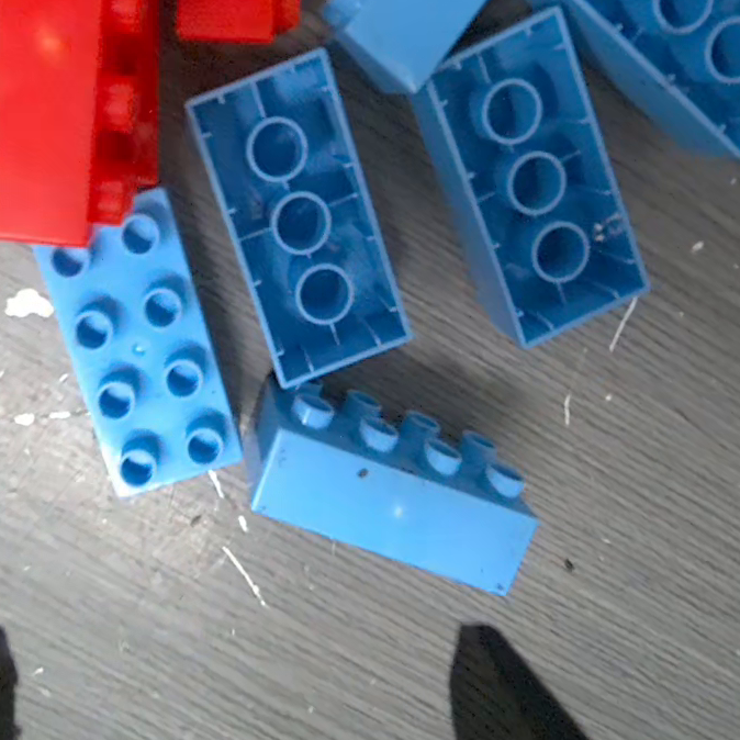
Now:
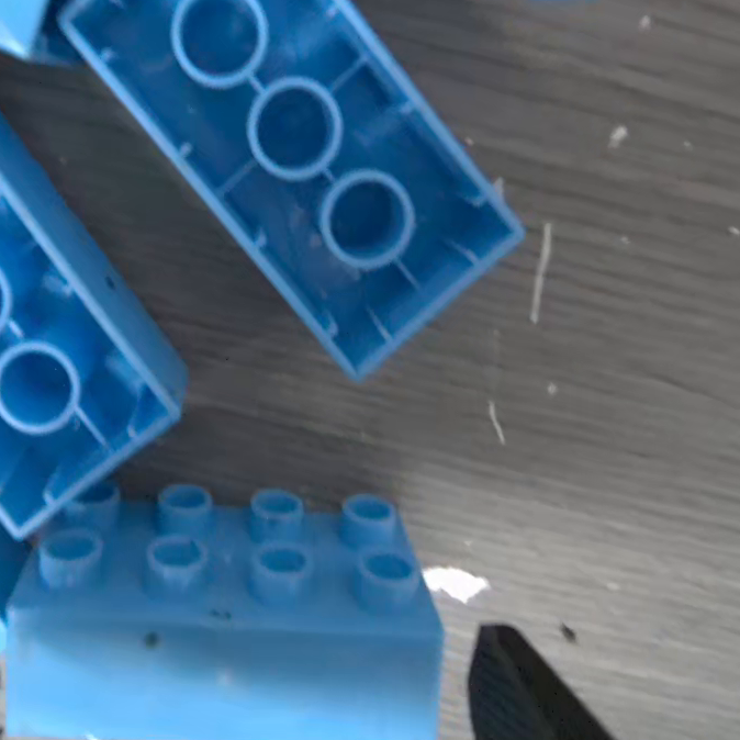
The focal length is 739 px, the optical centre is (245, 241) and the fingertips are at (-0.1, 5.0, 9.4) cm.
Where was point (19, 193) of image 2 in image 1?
[360, 169]
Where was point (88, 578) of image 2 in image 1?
[325, 426]
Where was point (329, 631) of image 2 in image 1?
[469, 500]
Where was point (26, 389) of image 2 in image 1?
[313, 294]
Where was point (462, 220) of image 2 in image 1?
[606, 271]
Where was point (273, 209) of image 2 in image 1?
[500, 228]
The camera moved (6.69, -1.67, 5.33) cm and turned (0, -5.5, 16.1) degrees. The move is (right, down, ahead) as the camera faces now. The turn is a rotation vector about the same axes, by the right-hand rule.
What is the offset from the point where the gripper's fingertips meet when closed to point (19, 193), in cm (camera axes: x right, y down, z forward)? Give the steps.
Same point in image 1: (360, 169)
Lens distortion: small
Without the rotation = (360, 169) rotated by (0, 5.5, -16.1) degrees = (408, 128)
Parallax in x = 408 - 19 = 389 px
Pixels from centre = 408 - 245 = 163 px
Depth = (focal length × move right - pixels from centre × move ahead) / parallax = (739 × 6.69 - 163 × 5.33) / 389 = (4943.91 - 868.79) / 389 = 4075.12 / 389 = 10.5 cm
Right of the camera = (x - centre x) × depth / focal length = (19 - 245) × 10.5 / 739 = -3.2 cm
Down from the camera = (y - centre y) × depth / focal length = (193 - 241) × 10.5 / 739 = -0.7 cm
Offset = (right, down, depth) - fingertips = (-3.2, -0.7, 10.5) - (-0.1, 5.0, 9.4) = (-3.1, -5.7, 1.1) cm
If I closed now, would that point be between the fingertips? no
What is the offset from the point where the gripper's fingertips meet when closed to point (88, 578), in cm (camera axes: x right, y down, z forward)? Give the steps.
Same point in image 1: (325, 426)
Lens distortion: small
Without the rotation = (325, 426) rotated by (0, 5.5, -16.1) degrees = (446, 389)
Parallax in x = 446 - 88 = 358 px
Pixels from centre = 446 - 245 = 201 px
Depth = (focal length × move right - pixels from centre × move ahead) / parallax = (739 × 6.69 - 201 × 5.33) / 358 = (4943.91 - 1071.33) / 358 = 3872.58 / 358 = 10.8 cm
Right of the camera ≈ -2.3 cm
Down from the camera ≈ 4.6 cm
Offset = (right, down, depth) - fingertips = (-2.3, 4.6, 10.8) - (-0.1, 5.0, 9.4) = (-2.2, -0.4, 1.4) cm
If I closed now, would that point be between the fingertips? maybe
